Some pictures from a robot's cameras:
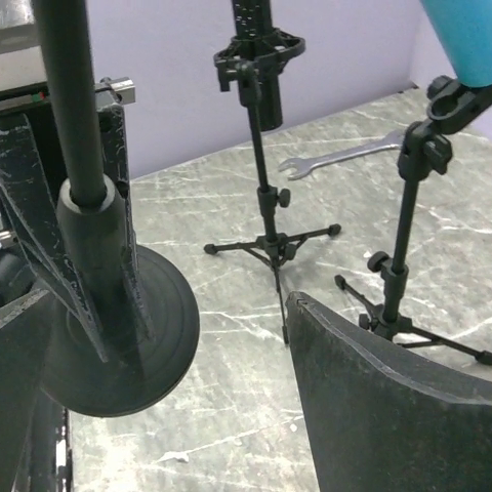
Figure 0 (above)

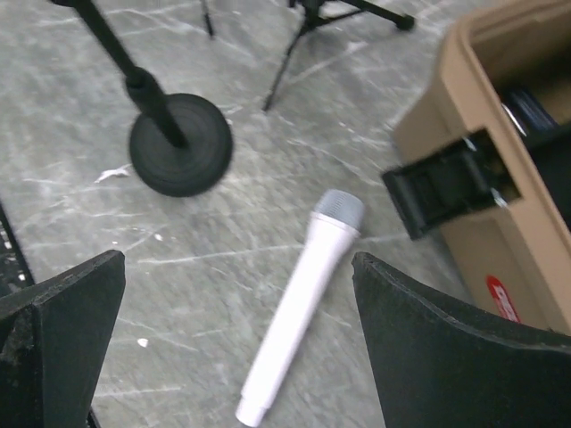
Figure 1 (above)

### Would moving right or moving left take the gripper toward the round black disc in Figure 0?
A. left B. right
A.

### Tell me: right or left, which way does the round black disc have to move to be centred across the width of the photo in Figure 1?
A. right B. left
A.

